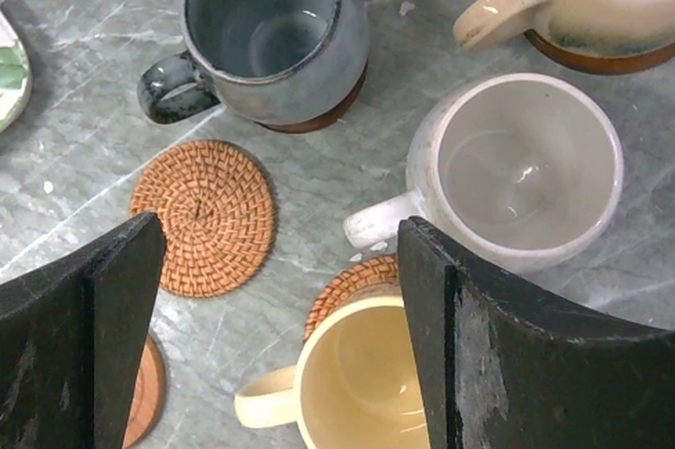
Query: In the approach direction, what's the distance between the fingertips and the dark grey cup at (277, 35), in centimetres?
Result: 19.4
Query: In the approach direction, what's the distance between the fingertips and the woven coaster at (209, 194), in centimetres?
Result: 11.9
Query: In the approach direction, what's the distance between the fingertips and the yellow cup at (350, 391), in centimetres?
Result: 1.3
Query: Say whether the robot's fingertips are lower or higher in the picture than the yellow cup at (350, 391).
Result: higher
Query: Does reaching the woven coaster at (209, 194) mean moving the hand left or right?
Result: left
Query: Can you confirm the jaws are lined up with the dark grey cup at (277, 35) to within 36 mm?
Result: no
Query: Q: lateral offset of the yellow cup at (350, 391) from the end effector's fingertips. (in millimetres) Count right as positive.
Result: 32
